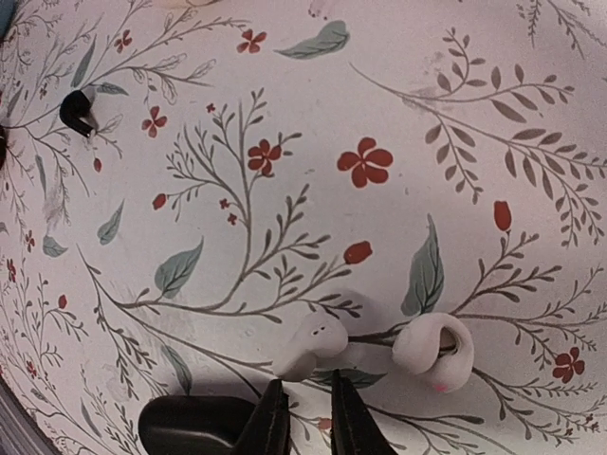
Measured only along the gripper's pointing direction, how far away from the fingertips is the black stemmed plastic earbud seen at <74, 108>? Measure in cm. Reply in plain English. Roughly 8.5 cm.
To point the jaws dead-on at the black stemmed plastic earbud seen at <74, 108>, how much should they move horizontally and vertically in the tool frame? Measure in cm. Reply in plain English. Move the gripper 12.3 cm to the left and 8.6 cm up.
